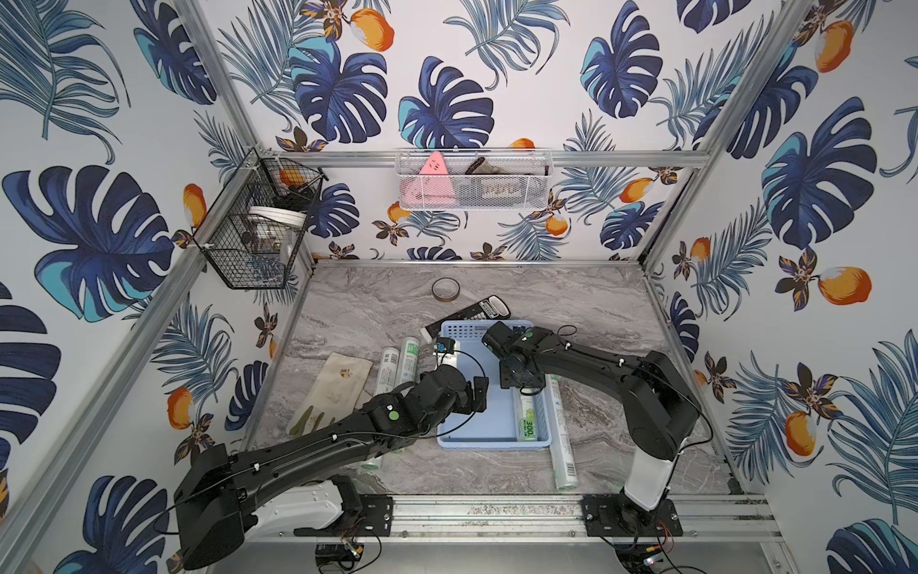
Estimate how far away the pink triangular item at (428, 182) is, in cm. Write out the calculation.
Physical size ≈ 12.2 cm
Edges: (428, 157), (428, 207)
Apparent size = 207 − 157 = 50 px
Focal length ≈ 360 px
Depth = focal length × physical size / apparent size = 360 × 12.2 / 50 = 87.8 cm
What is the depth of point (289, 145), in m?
0.946
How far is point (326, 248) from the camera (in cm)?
123.8
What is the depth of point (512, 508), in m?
0.772
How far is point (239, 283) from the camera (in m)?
0.798
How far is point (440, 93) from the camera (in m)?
0.847
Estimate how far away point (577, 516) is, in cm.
77.7
